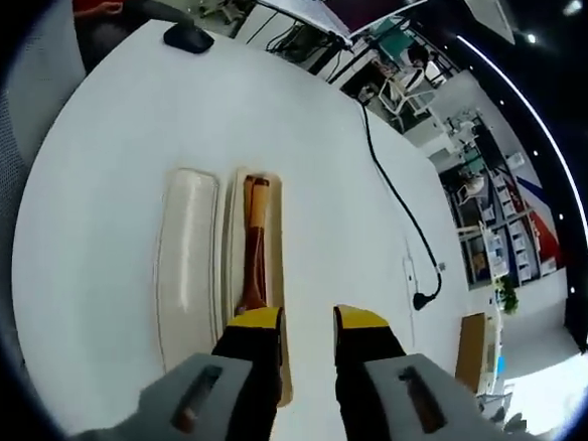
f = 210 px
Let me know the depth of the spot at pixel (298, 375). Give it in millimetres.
Approx. 183 millimetres
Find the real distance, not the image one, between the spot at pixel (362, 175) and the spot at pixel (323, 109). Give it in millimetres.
Approx. 161 millimetres
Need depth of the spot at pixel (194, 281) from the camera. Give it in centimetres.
Approx. 16.6 centimetres
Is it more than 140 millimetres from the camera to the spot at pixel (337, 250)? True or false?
True
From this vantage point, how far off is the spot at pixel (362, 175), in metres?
Approx. 0.382 metres
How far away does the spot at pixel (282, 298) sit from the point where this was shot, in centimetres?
Approx. 18.4 centimetres
